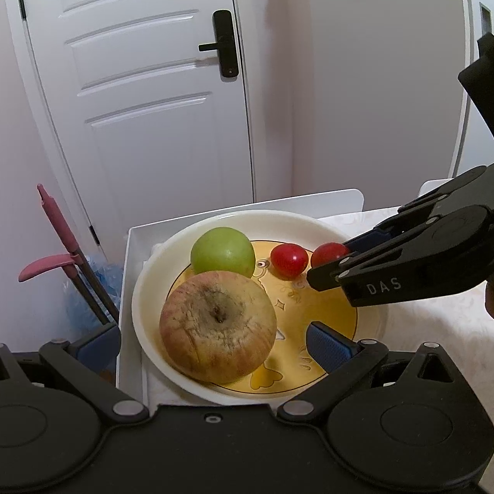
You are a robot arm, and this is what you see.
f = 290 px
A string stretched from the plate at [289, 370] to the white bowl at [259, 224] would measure 6 inches.
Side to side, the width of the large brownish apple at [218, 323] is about 3 inches.
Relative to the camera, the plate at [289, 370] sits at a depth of 7 inches.
